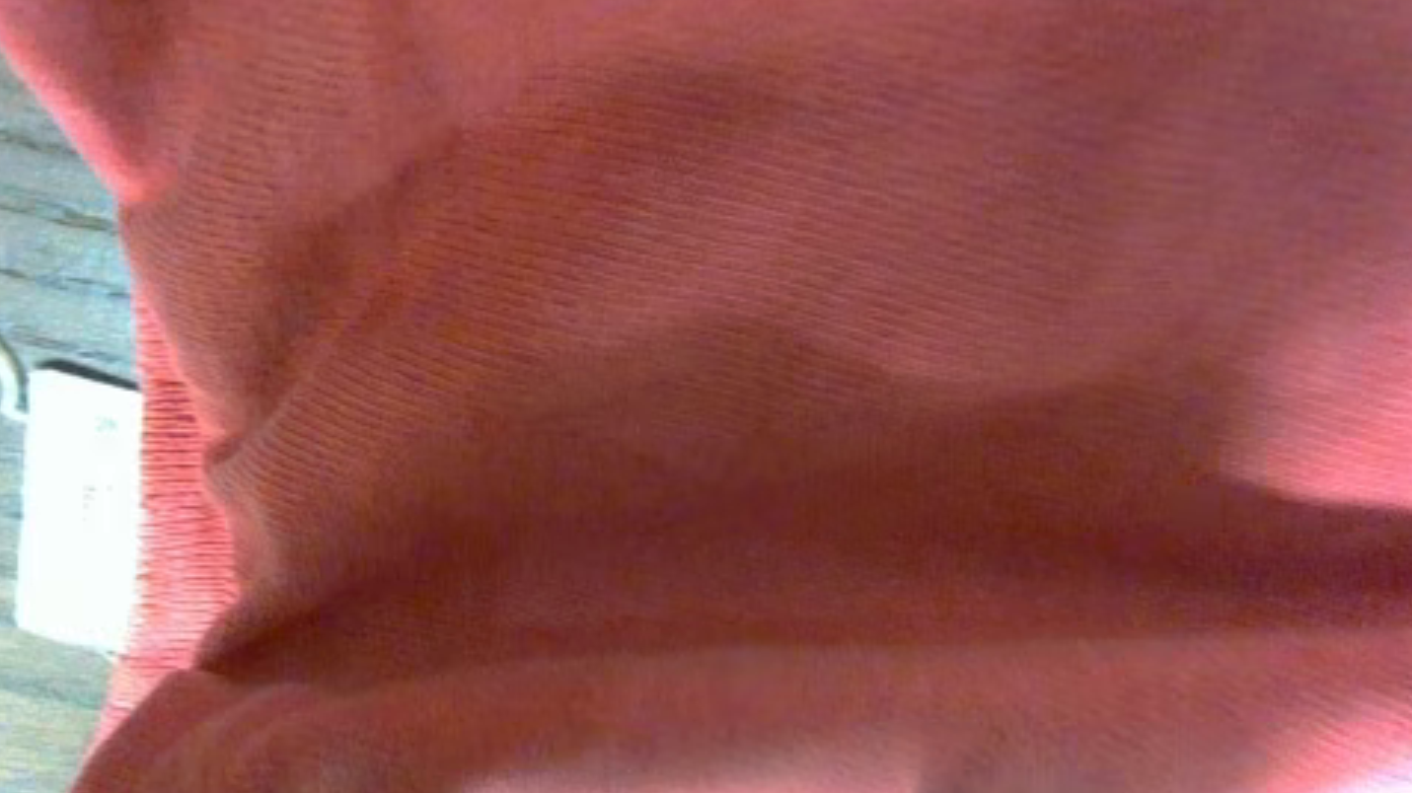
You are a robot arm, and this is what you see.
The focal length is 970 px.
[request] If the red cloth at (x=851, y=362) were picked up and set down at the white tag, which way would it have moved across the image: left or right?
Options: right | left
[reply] left
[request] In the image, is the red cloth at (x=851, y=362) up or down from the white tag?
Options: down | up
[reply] up
